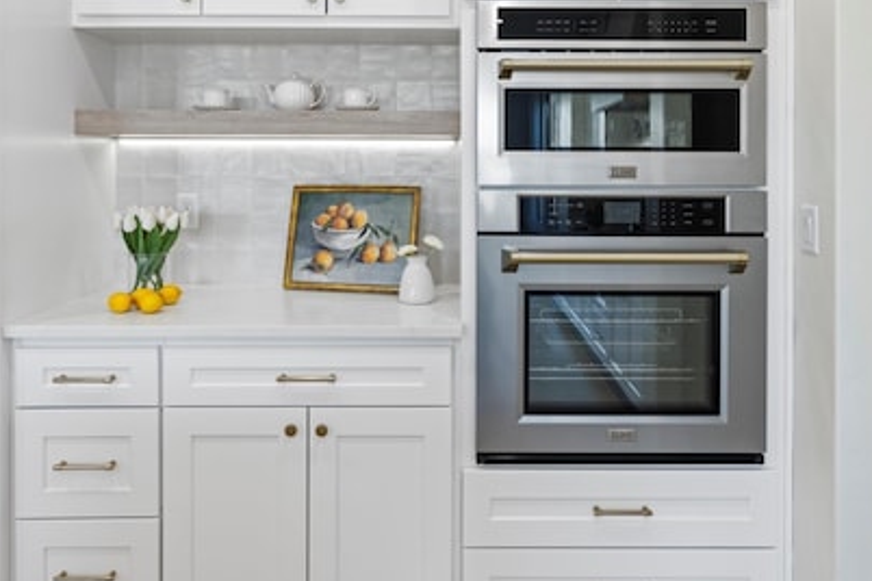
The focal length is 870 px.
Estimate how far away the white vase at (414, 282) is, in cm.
259.4
